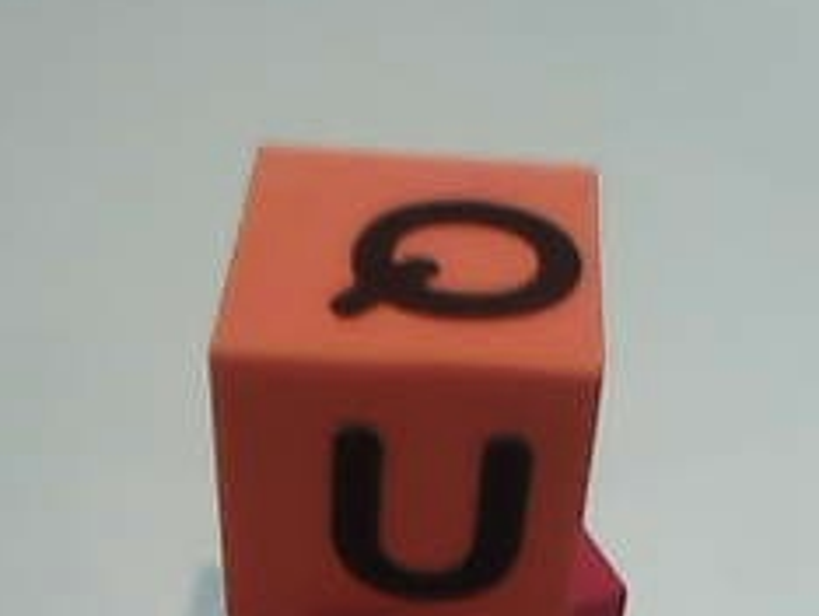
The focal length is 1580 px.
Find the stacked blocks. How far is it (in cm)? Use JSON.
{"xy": [414, 516], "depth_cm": 22.4}
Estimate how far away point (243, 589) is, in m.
0.237
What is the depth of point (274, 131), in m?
0.450
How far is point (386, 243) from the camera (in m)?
0.226
